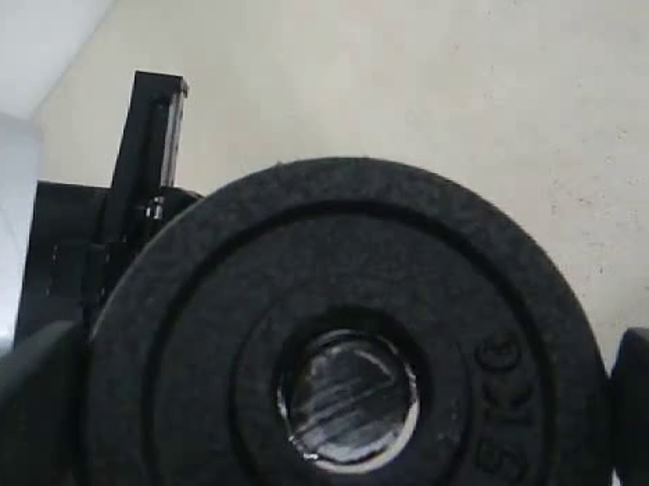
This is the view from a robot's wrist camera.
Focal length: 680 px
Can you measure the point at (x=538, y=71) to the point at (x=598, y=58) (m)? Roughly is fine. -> about 0.03 m
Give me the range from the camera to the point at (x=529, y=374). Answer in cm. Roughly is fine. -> about 10 cm
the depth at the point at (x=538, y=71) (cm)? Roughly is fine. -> about 38 cm
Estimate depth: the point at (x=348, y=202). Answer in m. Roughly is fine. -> about 0.10 m
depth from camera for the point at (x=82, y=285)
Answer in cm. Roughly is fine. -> about 25 cm
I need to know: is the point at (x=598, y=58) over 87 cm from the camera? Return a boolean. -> false
